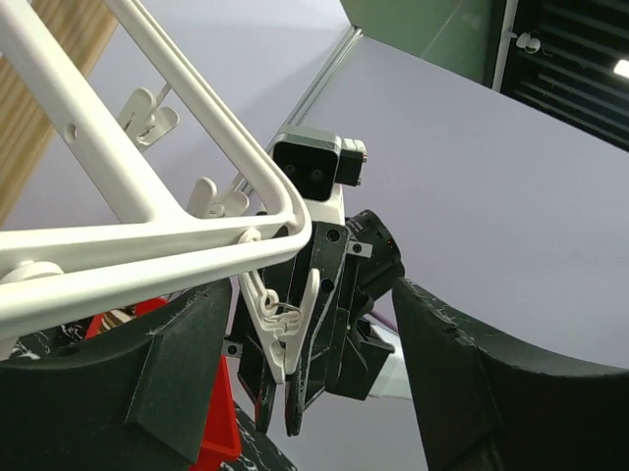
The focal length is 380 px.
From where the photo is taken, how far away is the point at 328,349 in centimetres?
23.2

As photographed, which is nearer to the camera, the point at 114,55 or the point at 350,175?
the point at 350,175

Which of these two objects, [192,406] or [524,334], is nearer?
[192,406]

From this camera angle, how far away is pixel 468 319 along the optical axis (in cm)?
10.2

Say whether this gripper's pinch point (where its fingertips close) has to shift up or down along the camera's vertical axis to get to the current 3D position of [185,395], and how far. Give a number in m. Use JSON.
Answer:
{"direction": "down", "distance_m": 0.022}

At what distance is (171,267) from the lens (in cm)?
11.1

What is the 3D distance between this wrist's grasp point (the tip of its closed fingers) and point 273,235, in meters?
0.029

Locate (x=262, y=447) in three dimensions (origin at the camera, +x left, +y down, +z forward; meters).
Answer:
(0.114, 0.451, 0.820)

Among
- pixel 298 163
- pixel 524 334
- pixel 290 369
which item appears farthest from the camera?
pixel 524 334

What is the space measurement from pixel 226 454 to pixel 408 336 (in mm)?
611

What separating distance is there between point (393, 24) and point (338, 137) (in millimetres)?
1591

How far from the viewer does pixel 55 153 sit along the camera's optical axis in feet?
2.084

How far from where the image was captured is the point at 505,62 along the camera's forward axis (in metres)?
2.612

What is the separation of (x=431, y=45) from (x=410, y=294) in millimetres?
2089

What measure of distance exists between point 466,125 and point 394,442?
0.739 meters

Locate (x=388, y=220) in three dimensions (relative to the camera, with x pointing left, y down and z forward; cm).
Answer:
(-17.5, -4.5, 92.3)

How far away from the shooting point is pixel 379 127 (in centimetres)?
97.5

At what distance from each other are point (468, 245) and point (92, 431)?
34.26 inches

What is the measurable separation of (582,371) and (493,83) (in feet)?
10.227

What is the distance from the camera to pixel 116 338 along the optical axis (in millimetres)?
84

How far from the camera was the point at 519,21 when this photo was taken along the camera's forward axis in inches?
92.67

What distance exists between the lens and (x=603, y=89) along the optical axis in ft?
7.762

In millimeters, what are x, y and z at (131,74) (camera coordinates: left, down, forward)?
(325, -291, 668)

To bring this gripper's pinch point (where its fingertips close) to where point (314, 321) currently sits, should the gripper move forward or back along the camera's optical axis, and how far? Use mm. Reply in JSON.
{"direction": "forward", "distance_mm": 51}

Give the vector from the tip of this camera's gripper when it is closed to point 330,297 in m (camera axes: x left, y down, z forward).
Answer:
(-0.010, 0.014, 0.067)

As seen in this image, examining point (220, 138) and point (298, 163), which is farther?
point (298, 163)

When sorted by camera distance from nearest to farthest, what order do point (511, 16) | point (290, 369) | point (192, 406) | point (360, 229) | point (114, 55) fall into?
point (192, 406) < point (290, 369) < point (360, 229) < point (114, 55) < point (511, 16)
